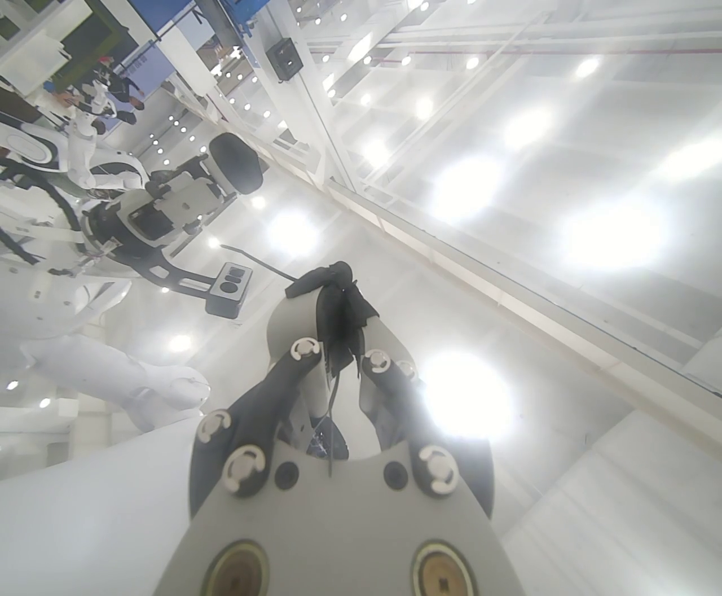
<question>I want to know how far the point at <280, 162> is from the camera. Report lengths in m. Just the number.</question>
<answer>5.61</answer>
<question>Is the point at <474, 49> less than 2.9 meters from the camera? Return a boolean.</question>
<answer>False</answer>
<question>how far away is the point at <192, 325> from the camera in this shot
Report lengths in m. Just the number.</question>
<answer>4.88</answer>
